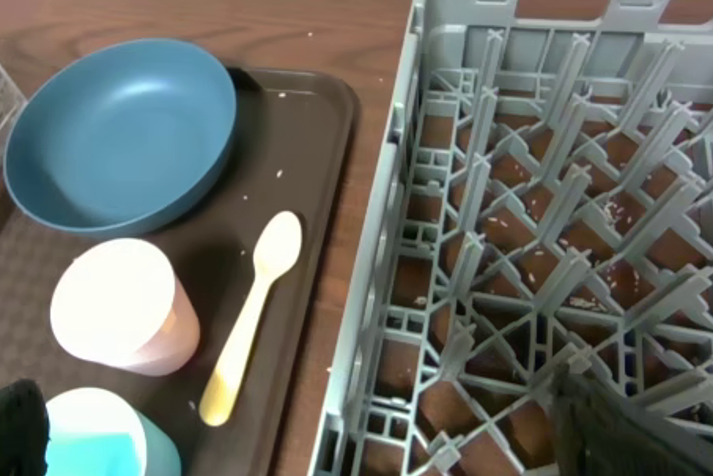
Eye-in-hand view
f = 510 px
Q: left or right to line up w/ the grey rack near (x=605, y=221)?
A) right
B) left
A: A
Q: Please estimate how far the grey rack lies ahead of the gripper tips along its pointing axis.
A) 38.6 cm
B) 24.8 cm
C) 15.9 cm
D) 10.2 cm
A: B
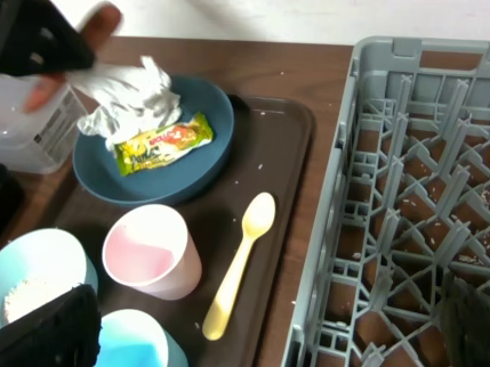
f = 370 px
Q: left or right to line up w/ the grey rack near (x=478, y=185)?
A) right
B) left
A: A
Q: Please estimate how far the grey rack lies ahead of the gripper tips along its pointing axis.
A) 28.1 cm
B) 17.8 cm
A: A
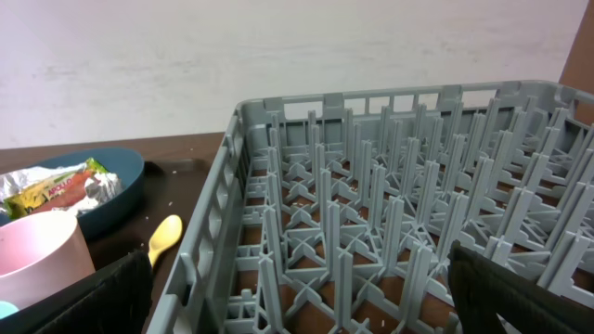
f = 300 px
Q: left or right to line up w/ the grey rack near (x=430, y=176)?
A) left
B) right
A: B
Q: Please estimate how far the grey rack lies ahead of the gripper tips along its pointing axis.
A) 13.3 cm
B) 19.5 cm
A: B
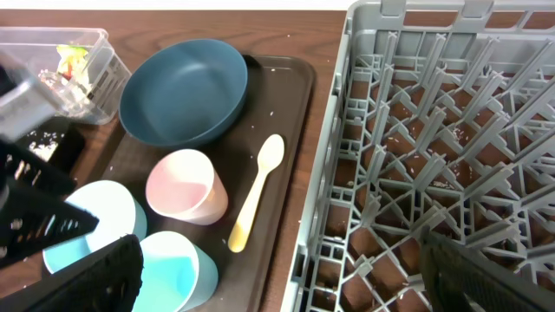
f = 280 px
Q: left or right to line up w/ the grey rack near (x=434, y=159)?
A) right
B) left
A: A
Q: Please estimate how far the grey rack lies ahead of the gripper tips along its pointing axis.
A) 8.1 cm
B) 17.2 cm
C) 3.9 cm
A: B
